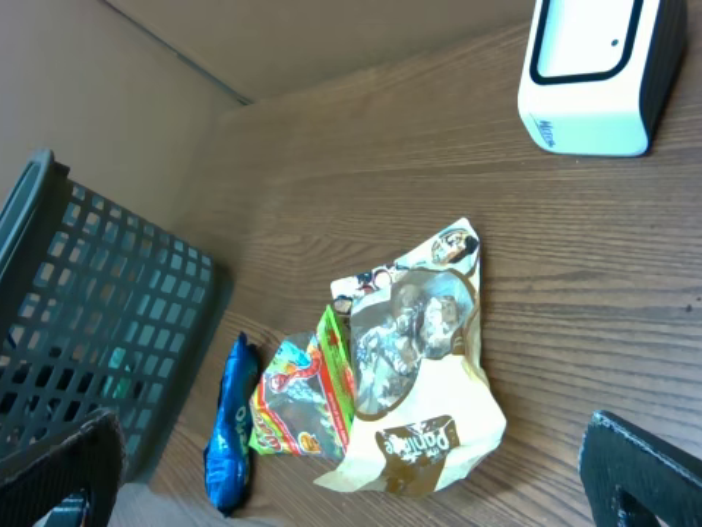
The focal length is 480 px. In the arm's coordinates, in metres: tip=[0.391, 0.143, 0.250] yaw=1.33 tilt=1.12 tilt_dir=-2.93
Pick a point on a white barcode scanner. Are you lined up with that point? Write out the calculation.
White barcode scanner: pixel (606, 43)
Where the gripper would land if it went straight down: (661, 499)
Error right in the image: about 0.058 m, ignoring height (the point only appears left of the landing spot because of the viewpoint)
Error up in the image: about 0.268 m
Image right, in the arm's axes = (cos(yaw), sin(yaw)) = (cos(1.33), sin(1.33)) = (0.238, 0.971)
Image up, in the arm's axes = (-sin(yaw), cos(yaw)) = (-0.971, 0.238)
Move = error right * image right + error up * image up = 0.058 * (0.238, 0.971) + 0.268 * (-0.971, 0.238) = (-0.246, 0.120) m
New position = tip + move = (0.391, 0.143) + (-0.246, 0.120) = (0.145, 0.263) m
Distance to move = sqrt((-0.246)^2 + 0.120^2) = 0.274 m
Lined up (within 0.02 m)? 0.274 >= 0.02, so no
